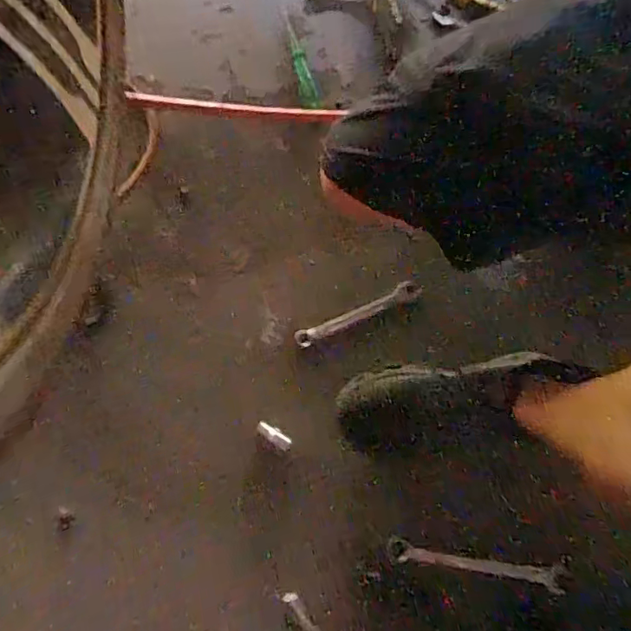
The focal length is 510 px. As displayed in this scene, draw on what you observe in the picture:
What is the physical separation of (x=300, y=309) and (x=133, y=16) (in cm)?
48.8

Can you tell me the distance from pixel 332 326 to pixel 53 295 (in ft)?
1.112

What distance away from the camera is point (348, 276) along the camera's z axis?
63.1cm

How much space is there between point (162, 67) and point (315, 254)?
1.149 feet

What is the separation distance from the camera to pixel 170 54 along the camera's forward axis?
2.272ft

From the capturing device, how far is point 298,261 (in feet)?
2.062

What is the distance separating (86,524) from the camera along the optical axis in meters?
0.485

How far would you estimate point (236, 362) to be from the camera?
0.601m

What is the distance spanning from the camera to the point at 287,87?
69.1 centimetres

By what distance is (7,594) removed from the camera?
1.404ft

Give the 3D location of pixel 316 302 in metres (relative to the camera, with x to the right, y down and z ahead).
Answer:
(0.001, -0.017, 0.627)

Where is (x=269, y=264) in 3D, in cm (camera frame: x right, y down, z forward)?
(-5.7, -6.3, 62.6)

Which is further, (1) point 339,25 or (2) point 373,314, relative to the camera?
(1) point 339,25

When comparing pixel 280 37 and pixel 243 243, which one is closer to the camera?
pixel 243 243

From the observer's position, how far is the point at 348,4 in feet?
2.333

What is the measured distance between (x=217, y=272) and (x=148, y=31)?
1.250ft

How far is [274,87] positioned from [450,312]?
392mm

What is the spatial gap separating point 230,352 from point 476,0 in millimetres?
610

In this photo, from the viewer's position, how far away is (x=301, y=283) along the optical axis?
628mm

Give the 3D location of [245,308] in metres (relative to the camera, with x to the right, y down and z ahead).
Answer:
(-0.084, -0.008, 0.617)

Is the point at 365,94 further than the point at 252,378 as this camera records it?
Yes
